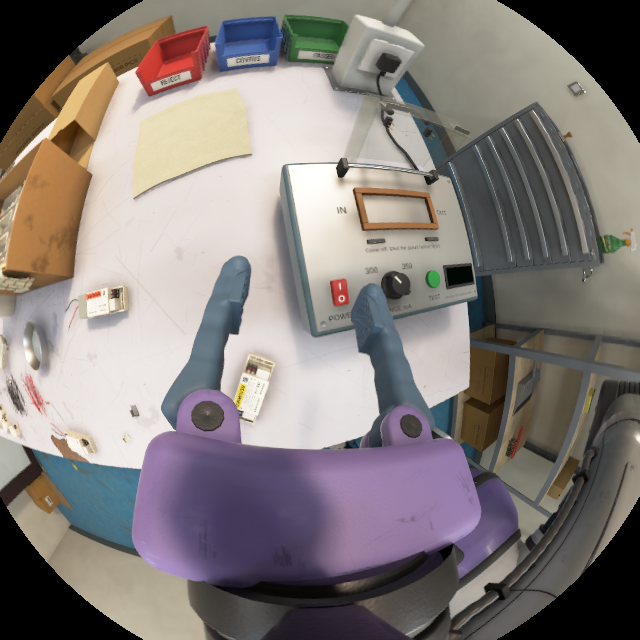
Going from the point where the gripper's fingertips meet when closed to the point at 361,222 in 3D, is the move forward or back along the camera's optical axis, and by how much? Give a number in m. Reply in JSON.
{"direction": "forward", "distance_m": 0.084}

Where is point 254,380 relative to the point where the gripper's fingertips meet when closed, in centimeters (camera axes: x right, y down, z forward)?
(-7.0, 9.2, 11.8)

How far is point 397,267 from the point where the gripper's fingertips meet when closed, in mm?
146

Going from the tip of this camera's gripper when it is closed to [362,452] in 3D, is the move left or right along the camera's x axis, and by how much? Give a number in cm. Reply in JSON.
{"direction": "right", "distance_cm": 2.0}

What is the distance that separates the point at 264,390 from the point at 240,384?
0.030 metres

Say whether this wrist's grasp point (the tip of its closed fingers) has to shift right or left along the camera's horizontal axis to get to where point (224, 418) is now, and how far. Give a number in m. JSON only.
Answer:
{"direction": "left", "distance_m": 0.016}

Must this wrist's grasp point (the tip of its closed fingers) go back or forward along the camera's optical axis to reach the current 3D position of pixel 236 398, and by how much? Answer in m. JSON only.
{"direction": "forward", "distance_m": 0.114}

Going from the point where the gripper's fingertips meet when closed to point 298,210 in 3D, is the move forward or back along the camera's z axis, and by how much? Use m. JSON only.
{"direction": "forward", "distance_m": 0.073}

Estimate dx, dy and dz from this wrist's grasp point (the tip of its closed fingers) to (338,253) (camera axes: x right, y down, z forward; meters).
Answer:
(0.029, -0.050, 0.085)

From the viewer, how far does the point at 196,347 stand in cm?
6.8

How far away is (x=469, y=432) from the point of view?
116.7 cm

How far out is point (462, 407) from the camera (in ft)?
4.041

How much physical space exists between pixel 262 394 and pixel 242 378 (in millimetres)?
32

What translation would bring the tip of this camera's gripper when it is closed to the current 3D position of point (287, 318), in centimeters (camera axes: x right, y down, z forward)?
(-3.2, 1.6, 14.8)

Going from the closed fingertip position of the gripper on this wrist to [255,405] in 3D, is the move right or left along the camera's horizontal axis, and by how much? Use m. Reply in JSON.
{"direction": "left", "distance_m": 0.071}

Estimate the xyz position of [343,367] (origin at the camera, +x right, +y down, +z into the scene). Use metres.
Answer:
(0.033, 0.067, 0.303)

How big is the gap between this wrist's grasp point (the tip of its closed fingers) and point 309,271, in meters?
0.085

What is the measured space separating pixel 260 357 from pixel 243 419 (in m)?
0.093

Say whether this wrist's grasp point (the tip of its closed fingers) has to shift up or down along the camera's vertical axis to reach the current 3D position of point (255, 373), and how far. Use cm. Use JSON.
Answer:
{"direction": "down", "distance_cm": 8.5}

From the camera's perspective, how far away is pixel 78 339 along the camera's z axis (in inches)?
8.05
